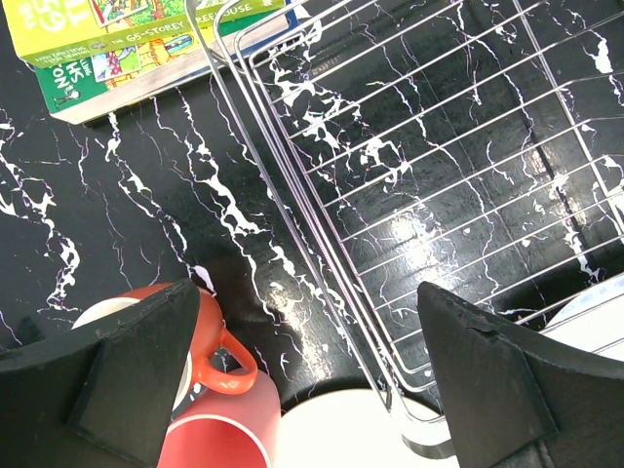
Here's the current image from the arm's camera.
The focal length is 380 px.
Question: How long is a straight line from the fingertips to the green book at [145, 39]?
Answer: roughly 24.5 cm

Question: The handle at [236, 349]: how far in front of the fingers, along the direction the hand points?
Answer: 4.3 cm or so.

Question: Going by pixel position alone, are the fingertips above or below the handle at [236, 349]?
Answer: The fingertips appear above the handle at [236, 349] in the camera image.

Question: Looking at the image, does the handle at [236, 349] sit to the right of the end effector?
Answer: No

